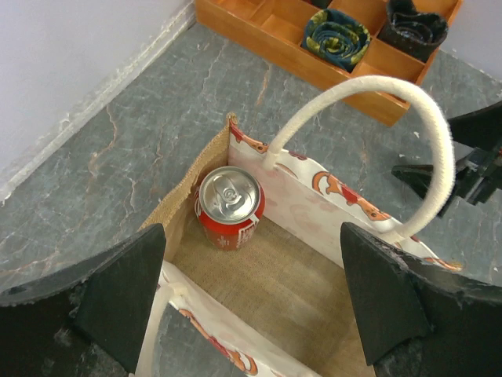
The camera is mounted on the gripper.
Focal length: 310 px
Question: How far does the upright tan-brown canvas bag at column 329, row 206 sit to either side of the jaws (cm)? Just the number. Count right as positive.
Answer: 6.8

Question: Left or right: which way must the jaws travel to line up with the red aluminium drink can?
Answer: left

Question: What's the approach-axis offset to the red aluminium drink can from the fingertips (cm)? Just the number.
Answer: 7.7

